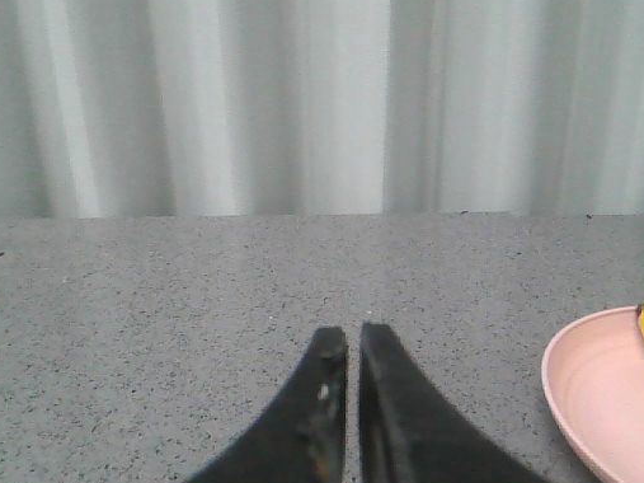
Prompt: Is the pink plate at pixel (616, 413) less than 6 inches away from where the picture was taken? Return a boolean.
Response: False

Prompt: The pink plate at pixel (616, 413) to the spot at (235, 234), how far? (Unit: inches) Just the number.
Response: 15.1

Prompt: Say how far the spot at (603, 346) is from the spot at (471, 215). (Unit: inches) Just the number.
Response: 10.8

